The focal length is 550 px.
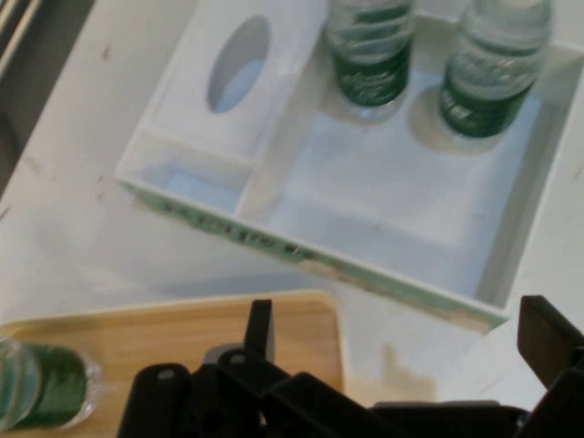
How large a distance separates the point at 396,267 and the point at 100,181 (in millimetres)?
285

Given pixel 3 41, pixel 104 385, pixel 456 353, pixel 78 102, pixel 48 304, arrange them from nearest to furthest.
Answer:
pixel 456 353
pixel 104 385
pixel 48 304
pixel 78 102
pixel 3 41

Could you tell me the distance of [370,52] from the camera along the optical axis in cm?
37.8

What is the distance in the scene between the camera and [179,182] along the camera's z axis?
0.497 m

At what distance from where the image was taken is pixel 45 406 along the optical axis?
1.226 ft

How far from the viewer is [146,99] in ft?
1.770

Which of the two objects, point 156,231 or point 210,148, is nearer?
point 210,148

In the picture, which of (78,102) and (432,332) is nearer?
(432,332)

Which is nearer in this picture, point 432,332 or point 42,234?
point 432,332

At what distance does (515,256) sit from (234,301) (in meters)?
0.219

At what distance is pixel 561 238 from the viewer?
0.428 m

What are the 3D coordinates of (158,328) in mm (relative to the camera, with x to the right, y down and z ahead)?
(-113, 92, 465)

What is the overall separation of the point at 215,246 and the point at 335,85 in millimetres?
173

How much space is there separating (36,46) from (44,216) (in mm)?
318

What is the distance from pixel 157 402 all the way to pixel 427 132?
403 mm

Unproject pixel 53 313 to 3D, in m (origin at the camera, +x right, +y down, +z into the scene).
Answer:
(-0.210, 0.084, 0.489)

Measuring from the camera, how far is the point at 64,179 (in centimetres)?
52.9

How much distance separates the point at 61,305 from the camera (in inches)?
19.31

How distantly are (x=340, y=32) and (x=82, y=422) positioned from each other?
35.2 centimetres

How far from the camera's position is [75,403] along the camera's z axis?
0.407 metres

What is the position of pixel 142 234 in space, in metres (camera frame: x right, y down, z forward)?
(-0.134, 0.015, 0.496)

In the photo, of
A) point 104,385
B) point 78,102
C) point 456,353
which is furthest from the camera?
point 78,102

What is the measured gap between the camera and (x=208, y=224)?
452mm
